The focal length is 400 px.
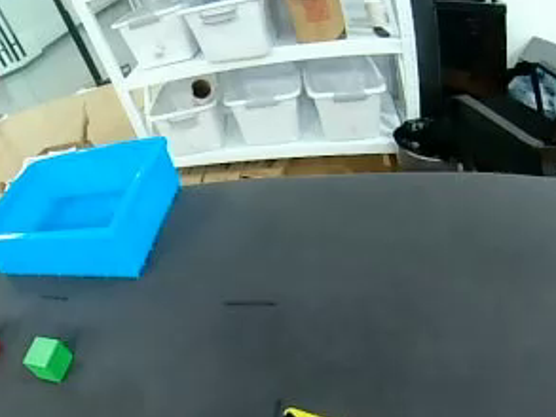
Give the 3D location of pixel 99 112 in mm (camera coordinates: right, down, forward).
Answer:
(-1232, -731, 2646)

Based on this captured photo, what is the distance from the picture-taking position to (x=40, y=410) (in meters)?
0.27

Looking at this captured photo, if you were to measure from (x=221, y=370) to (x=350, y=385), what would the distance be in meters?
0.10

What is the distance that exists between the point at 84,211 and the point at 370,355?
1.341 feet

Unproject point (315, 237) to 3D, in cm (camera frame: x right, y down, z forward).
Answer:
(3.7, 2.8, 39.3)

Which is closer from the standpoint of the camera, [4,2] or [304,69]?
[304,69]

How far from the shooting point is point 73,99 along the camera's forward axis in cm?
308.5

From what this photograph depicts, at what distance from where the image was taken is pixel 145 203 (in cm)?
40.6

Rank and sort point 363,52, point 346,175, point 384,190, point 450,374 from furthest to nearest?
point 363,52, point 346,175, point 384,190, point 450,374

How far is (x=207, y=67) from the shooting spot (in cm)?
138.0

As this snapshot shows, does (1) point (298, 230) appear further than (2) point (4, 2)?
No

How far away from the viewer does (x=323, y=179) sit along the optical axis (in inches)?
18.30

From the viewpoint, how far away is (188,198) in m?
0.48

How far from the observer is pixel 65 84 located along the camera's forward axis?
3.33 meters

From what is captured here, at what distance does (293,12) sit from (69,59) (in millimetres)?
2824

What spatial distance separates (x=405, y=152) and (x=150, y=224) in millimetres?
1107

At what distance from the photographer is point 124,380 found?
11.58 inches

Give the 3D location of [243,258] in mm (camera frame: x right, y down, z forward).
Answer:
(-33, 48, 386)

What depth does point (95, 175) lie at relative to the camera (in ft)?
1.65

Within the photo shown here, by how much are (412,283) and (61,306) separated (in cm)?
35.1

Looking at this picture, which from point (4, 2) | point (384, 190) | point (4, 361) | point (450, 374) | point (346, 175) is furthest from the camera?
point (4, 2)

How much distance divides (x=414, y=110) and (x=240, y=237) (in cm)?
127.2

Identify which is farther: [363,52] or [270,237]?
[363,52]
